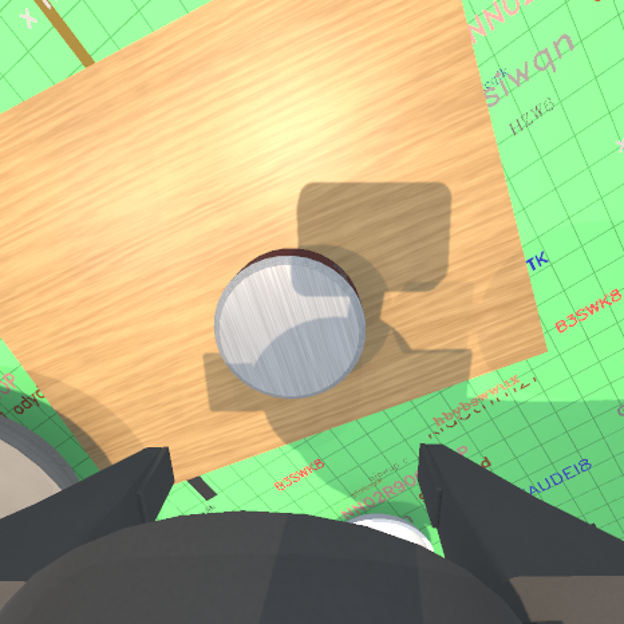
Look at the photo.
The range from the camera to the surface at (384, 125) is 222 millimetres.
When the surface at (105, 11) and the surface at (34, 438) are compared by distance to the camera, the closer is the surface at (105, 11).
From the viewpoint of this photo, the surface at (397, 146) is 225 millimetres away.
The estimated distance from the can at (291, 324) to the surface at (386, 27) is 157 millimetres.
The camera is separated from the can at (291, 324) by 221 millimetres.
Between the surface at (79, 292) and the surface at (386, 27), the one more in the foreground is the surface at (386, 27).
